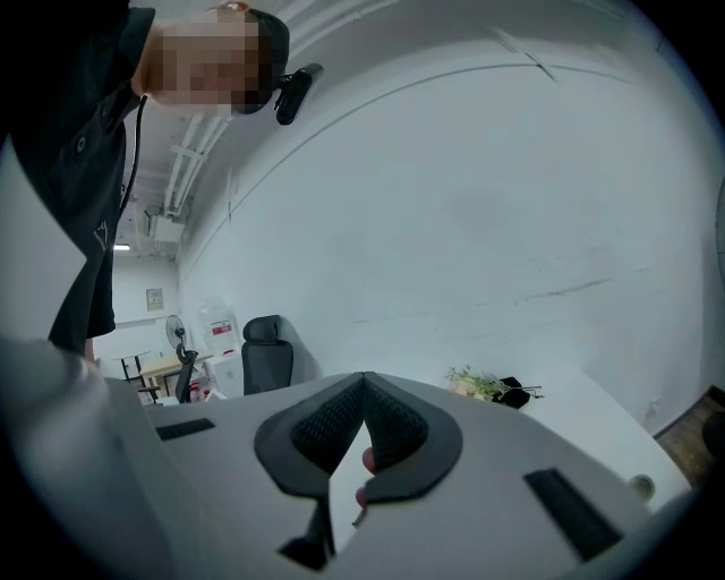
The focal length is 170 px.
Q: Depth estimate for the surface at x=295, y=269, please.
A: roughly 0.908 m
Q: How distant is the surface at x=387, y=129 from the surface at x=483, y=273?
A: roughly 0.764 m
Q: What's the camera depth reading for the surface at x=387, y=129?
A: roughly 0.629 m
Q: Going by depth from the camera, is the surface at x=233, y=175 the nearer one relative to the surface at x=207, y=295?
A: yes
Q: Find the real distance, not the image one, between the surface at x=342, y=155 and the surface at x=295, y=269.
A: roughly 0.656 m
Q: What depth would a depth sensor at the camera report for the surface at x=342, y=155?
A: roughly 0.744 m
Q: Estimate how far from the lens the surface at x=483, y=273 is.
A: roughly 0.508 m
Q: Say the depth of the surface at x=445, y=348.
A: roughly 0.571 m
